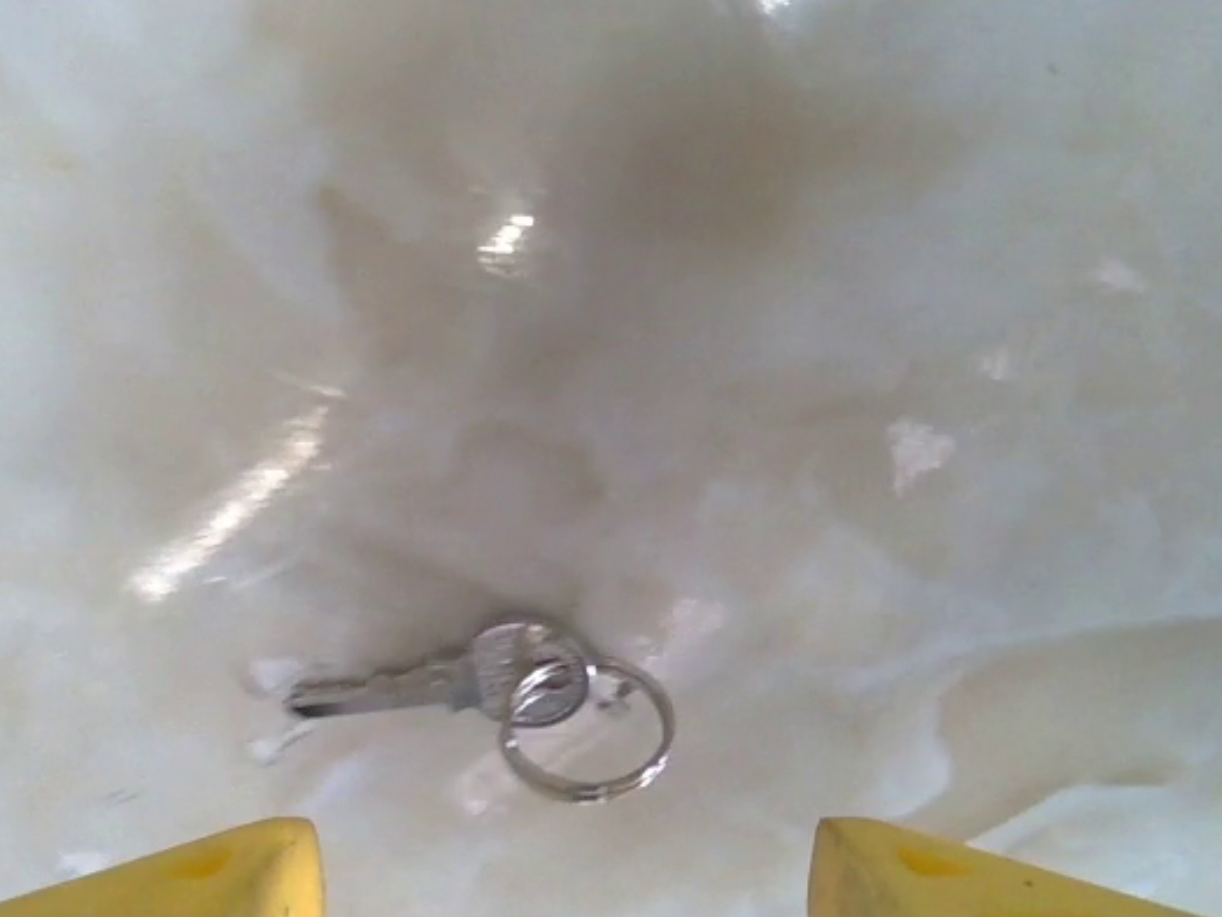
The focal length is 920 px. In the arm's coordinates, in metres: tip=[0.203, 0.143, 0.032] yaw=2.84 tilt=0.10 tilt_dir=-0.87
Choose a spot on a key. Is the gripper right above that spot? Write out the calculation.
Key: pixel (427, 680)
Spot straight below the gripper: (582, 711)
Offset right in the picture ~ -0.019 m
Offset up in the picture ~ 0.004 m
Picture right, in the arm's axes = (cos(yaw), sin(yaw)) = (cos(2.84), sin(2.84)) = (-0.955, 0.297)
Picture up, in the arm's axes = (-sin(yaw), cos(yaw)) = (-0.297, -0.955)
Move = offset right * picture right + offset up * picture up = -0.019 * (-0.955, 0.297) + 0.004 * (-0.297, -0.955) = (0.017, -0.009) m
Goal = tip + move = (0.203, 0.143) + (0.017, -0.009) = (0.220, 0.134) m
Length of the move = sqrt(0.017**2 + (-0.009)**2) = 0.019 m
Lined up (within 0.02 m)? 0.019 < 0.02, so yes
